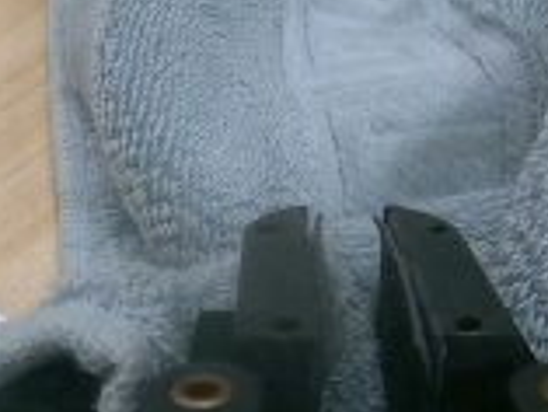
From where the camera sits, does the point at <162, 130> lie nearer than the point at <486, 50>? Yes
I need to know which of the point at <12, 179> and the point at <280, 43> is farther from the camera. point at <280, 43>
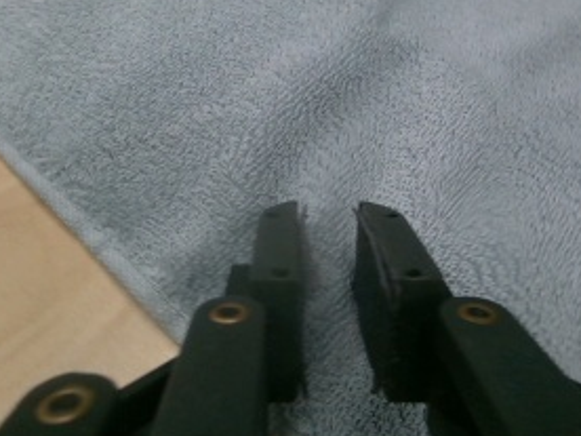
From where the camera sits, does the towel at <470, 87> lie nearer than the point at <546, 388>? No
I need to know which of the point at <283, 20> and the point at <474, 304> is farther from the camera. point at <283, 20>
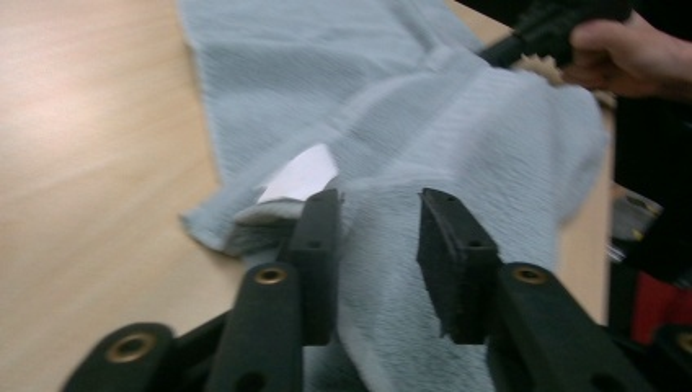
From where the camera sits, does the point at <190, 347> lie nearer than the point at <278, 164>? Yes
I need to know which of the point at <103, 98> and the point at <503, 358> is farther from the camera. point at <103, 98>
